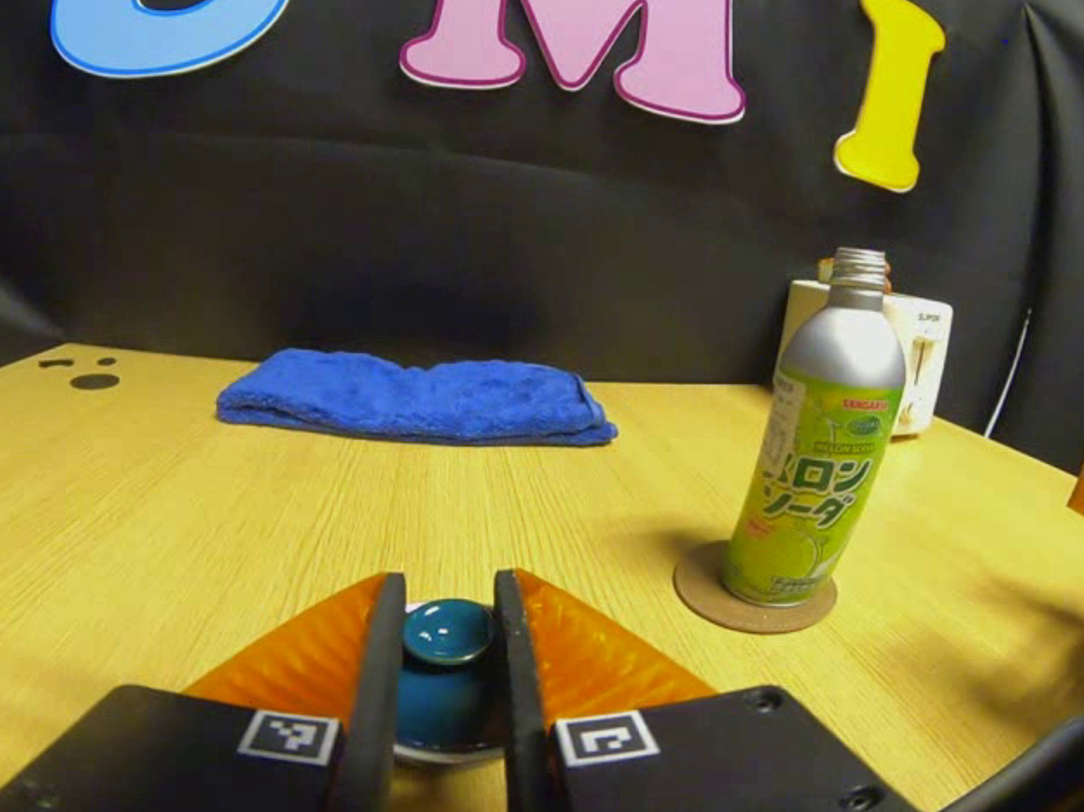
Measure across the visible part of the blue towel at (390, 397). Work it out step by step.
Physical size ≈ 33.7 cm
Edges: (226, 388), (601, 409)
Size in pixels = √((601 - 226)² + (409 - 388)²) = 376 px
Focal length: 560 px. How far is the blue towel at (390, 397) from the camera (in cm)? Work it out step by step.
Distance = focal length · physical size / size in pixels = 560 · 33.7 / 376 = 50.2 cm
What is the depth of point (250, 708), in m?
0.063
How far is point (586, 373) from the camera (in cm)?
65.5
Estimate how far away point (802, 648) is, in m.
0.173
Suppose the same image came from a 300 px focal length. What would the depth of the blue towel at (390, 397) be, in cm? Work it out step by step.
Distance = focal length · physical size / size in pixels = 300 · 33.7 / 376 = 26.9 cm
